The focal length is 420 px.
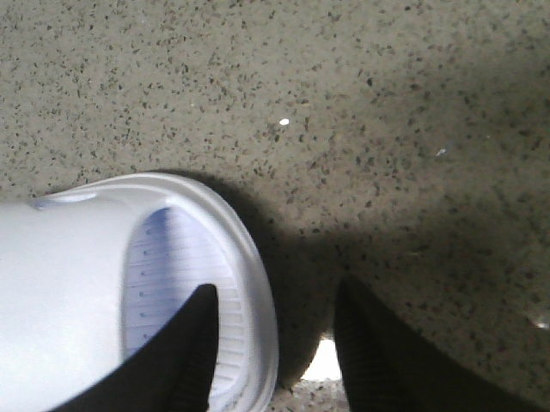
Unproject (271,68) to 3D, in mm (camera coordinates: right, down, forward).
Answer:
(-3, -54, 176)

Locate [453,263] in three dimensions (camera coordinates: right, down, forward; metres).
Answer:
(0.058, 0.022, 0.141)

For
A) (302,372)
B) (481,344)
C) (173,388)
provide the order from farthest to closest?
1. (302,372)
2. (481,344)
3. (173,388)

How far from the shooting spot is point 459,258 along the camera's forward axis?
140mm

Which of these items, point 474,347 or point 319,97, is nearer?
point 474,347

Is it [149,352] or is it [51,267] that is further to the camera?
[51,267]

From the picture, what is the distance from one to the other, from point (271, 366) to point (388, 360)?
7.3 cm

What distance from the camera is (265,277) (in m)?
0.14

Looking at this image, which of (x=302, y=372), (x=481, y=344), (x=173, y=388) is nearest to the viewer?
(x=173, y=388)

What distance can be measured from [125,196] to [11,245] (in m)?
0.04

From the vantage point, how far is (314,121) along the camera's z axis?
0.17 m

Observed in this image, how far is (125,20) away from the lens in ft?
0.69

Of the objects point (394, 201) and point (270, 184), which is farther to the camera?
point (270, 184)

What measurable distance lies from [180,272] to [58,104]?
125mm

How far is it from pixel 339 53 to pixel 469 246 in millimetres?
86

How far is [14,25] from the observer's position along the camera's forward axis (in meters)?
0.25

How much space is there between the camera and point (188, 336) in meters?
0.09

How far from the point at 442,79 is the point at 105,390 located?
13.8cm

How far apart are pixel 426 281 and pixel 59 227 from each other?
0.13 metres

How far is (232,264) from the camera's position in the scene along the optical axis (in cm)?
14.4

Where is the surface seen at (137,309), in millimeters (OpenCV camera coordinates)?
(-50, 40, 151)

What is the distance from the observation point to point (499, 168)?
0.14 meters

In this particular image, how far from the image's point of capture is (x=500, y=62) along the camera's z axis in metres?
0.14
